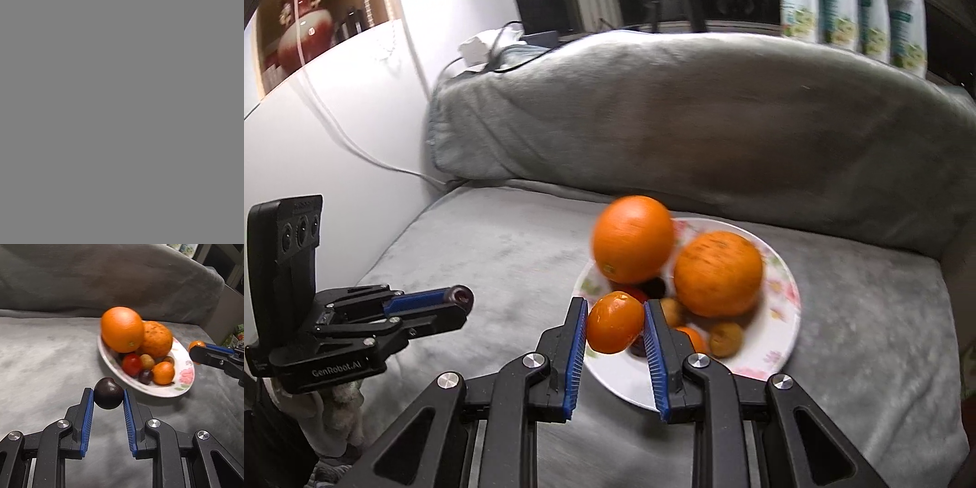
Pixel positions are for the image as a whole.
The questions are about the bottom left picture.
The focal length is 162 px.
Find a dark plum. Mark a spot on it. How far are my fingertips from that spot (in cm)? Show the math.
Where the fingertips would meet: pixel (108, 393), depth ≈ 13.1 cm
Dark plum: pixel (108, 392), depth ≈ 11.3 cm
Ahead = object depth − fingertip depth = 11.3 − 13.1 = -1.8 cm
Right of the fingertips ≈ 0.0 cm
Down from the fingertips ≈ -0.5 cm
Distance = √(ahead² + right² + down²) = √((-1.8)² + 0.0² + (-0.5)²) = 1.9 cm
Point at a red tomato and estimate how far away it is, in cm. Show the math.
Position in the image: (131, 363)
Opposite edges: (123, 358), (141, 370)
Size in pixels = √((141 − 123)² + (370 − 358)²) = 22 px
Actual size ≈ 3.3 cm
Depth = focal length × actual size ÷ size in pixels = 162 × 3.3 ÷ 22 = 24.3 cm
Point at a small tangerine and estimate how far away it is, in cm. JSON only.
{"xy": [163, 372], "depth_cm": 23.4}
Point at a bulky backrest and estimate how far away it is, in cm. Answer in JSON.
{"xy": [59, 263], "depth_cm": 23.1}
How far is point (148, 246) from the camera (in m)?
0.262
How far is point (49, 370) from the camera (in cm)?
21.6
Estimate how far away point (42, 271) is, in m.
0.233
